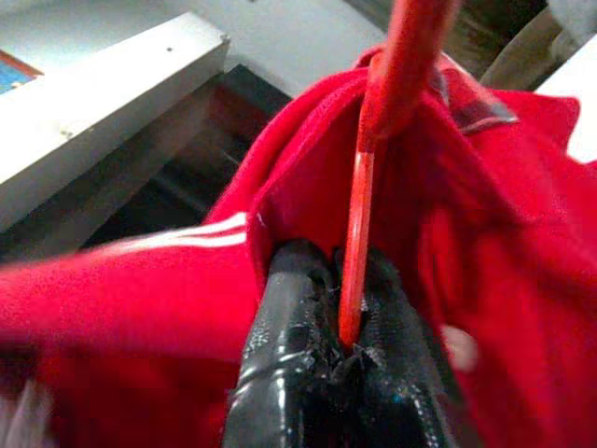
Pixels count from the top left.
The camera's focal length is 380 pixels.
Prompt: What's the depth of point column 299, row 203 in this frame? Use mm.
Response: 96 mm

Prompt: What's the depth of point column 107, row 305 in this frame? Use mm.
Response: 91 mm

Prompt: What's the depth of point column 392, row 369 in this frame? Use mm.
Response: 56 mm

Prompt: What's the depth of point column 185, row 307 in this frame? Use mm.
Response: 91 mm

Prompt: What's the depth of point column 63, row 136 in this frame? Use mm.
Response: 897 mm

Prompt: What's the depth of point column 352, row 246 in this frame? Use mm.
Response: 73 mm

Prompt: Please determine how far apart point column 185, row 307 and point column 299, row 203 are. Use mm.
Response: 37 mm

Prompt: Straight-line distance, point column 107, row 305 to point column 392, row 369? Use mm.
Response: 69 mm

